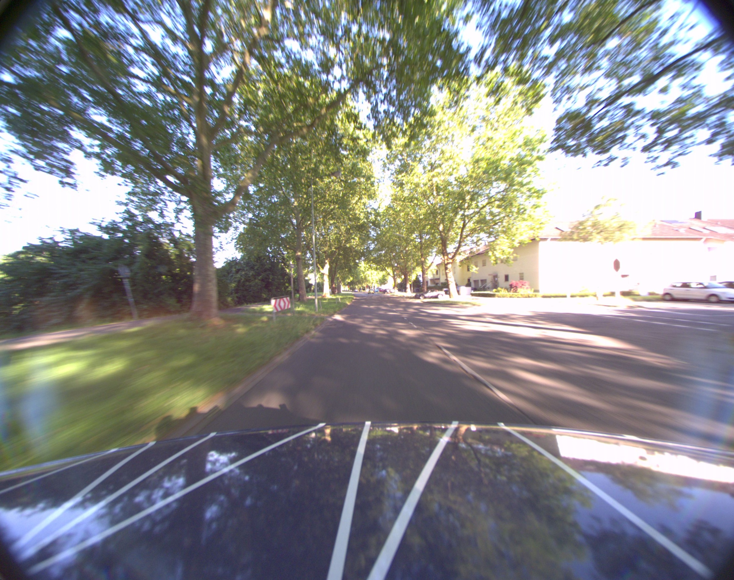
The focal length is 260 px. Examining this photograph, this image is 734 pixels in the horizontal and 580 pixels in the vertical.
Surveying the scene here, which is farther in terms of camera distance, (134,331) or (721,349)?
(134,331)

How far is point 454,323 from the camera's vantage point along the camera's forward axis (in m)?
11.7

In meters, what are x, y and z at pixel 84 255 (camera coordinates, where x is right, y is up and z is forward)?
(-15.89, 2.07, 14.43)

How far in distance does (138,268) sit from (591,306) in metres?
27.2

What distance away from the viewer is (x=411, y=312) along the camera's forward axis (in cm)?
1712

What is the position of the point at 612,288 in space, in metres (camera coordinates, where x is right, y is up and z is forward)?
(28.55, 0.48, 30.17)

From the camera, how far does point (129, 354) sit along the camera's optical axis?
5952mm

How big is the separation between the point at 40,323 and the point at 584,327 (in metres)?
24.3

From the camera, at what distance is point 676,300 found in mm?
19065

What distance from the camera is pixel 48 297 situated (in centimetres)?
1329

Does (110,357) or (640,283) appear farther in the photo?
(640,283)

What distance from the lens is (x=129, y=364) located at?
17.2ft

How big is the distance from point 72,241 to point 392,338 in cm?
2190

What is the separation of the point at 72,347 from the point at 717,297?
105ft

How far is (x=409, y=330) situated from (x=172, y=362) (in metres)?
7.50

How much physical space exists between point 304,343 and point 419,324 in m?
5.71

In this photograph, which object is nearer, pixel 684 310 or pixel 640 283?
pixel 684 310

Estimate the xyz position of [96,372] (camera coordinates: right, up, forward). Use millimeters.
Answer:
(-4852, -1419, 4607)

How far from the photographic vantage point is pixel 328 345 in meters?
7.89

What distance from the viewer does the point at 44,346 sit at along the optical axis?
7.15 metres

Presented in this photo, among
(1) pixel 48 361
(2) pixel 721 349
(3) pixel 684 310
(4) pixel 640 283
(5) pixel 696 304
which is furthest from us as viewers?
(4) pixel 640 283

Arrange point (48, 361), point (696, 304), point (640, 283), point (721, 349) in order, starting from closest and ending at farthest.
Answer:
point (48, 361) < point (721, 349) < point (696, 304) < point (640, 283)

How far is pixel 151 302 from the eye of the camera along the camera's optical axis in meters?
14.9
